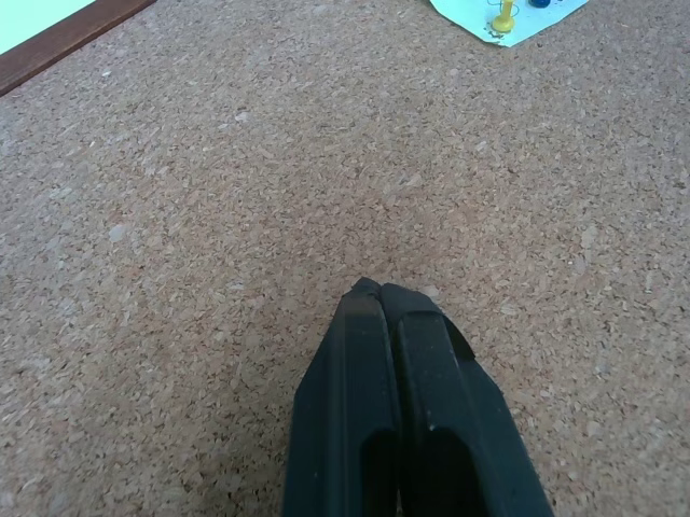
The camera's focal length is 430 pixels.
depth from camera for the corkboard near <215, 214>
around 4.8 inches
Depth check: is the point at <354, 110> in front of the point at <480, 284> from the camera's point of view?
no
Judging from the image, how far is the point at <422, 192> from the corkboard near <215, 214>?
around 2.4 inches
